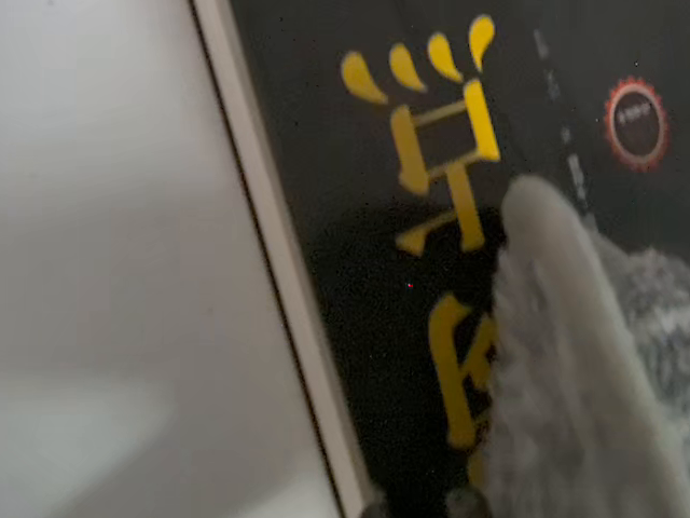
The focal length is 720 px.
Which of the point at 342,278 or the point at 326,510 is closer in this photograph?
the point at 342,278

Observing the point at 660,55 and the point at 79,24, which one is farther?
the point at 660,55

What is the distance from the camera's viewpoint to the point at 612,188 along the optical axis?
12.1cm

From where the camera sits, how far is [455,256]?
10.7cm

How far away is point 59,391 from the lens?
0.108 m

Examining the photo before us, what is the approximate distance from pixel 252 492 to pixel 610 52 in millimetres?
89

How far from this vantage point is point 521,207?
0.291ft

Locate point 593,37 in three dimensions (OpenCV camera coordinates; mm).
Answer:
(44, -37, 120)

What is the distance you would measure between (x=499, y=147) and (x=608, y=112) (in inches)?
0.97

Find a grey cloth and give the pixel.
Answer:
(676,380)

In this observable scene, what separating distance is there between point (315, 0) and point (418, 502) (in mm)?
66

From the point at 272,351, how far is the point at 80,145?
0.134ft

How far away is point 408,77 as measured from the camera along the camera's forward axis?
0.106 meters

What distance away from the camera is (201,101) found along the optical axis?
0.372 ft

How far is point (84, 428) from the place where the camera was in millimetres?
109

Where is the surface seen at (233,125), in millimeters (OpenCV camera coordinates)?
(-17, -20, 115)

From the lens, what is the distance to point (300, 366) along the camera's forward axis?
12.1 cm

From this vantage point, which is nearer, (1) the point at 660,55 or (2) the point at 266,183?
(2) the point at 266,183
